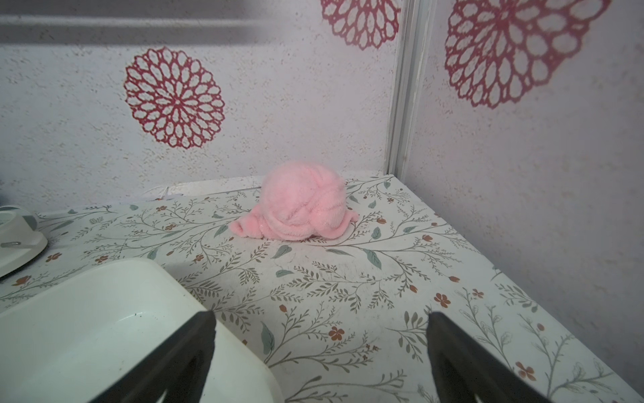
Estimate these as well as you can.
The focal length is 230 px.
The lateral offset of the fluffy pink cloth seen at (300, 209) from the gripper fingertips is 1.1in to the left.
Along where the gripper points, the separation between its tips and the fluffy pink cloth is 7.8in.
